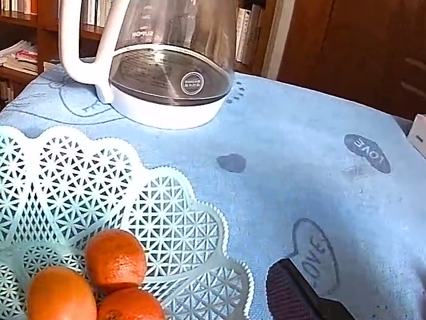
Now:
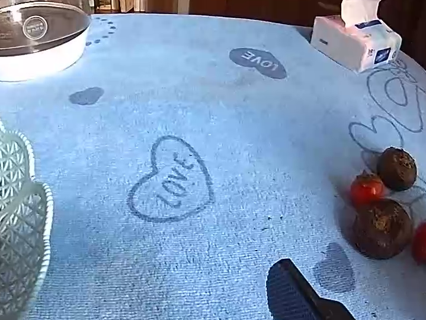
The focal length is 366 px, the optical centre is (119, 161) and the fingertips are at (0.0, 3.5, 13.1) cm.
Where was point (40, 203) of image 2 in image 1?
[235, 280]
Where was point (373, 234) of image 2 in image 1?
out of view
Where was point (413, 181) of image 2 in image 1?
out of view
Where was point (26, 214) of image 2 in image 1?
[214, 284]
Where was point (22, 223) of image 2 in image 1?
[207, 291]
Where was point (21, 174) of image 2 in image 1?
[210, 245]
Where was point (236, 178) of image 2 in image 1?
[355, 268]
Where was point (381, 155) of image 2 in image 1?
out of view
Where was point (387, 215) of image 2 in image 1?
out of view
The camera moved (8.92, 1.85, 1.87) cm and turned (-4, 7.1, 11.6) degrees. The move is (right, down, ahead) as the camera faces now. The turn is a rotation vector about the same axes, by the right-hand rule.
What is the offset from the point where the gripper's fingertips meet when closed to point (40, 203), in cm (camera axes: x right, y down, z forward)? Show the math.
Match in image 1: (235, 280)
Lens distortion: too large to triangulate
Estimated depth ~ 17.2 cm
Right of the camera = (x - centre x) * depth / focal length = (40 - 119) * 17.2 / 366 = -3.7 cm
Down from the camera = (y - centre y) * depth / focal length = (203 - 161) * 17.2 / 366 = 2.0 cm
Offset = (right, down, depth) - fingertips = (-3.7, 2.0, 17.2) - (0.0, 3.5, 13.1) = (-3.7, -1.5, 4.1) cm
Would closing now pinch that exact spot? no
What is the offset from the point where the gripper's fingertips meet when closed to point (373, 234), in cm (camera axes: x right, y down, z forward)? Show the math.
Match in image 1: out of view, so can't triangulate
Estimated depth ~ 18.8 cm
Right of the camera ~ 16.2 cm
Down from the camera ~ 4.6 cm
Offset = (right, down, depth) - fingertips = (16.2, 4.6, 18.8) - (0.0, 3.5, 13.1) = (16.2, 1.1, 5.7) cm
Would closing now pinch that exact spot? no
